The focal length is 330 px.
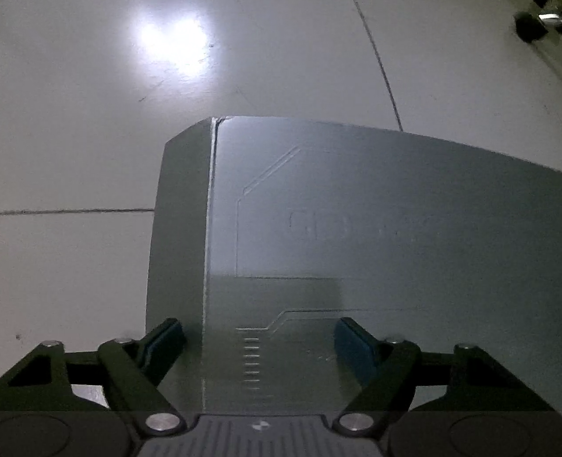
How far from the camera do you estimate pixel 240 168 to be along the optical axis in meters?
0.174

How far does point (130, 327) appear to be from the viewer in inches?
7.18

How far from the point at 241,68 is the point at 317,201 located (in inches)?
6.30

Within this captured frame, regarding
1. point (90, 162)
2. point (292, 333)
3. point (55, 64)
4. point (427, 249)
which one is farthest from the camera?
point (55, 64)

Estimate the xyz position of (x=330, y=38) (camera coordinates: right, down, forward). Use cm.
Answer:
(5.2, -19.3, 29.2)

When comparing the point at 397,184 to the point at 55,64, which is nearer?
the point at 397,184

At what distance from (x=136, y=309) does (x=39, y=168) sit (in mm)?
146

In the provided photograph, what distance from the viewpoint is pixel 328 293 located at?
0.159m

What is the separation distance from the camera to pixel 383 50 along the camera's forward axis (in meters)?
0.298

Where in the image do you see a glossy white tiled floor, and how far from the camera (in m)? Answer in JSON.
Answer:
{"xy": [43, 140], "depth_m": 0.219}

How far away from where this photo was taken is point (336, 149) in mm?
192

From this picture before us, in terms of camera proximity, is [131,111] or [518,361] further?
[131,111]

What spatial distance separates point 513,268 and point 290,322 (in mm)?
158

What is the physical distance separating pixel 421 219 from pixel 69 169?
248mm

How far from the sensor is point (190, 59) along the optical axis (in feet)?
0.858

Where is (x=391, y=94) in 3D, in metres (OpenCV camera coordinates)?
(0.103, -0.124, 0.274)

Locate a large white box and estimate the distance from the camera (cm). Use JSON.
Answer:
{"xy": [374, 215], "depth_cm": 18.0}

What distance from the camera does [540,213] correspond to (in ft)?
0.663

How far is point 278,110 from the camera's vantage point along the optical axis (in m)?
0.250
